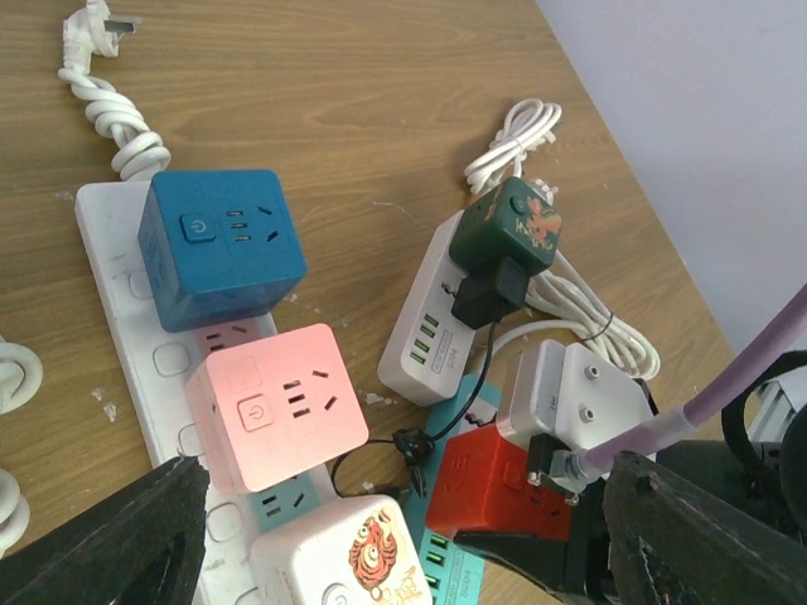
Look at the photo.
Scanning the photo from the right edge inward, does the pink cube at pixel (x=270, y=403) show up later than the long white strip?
no
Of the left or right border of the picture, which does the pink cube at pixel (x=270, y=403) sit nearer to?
left
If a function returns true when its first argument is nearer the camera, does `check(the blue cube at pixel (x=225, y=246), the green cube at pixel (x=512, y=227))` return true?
yes
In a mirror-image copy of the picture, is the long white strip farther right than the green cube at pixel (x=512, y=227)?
yes
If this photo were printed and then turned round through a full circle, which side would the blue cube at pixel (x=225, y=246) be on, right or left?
left
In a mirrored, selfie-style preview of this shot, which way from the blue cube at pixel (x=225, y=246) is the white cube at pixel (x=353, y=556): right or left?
left
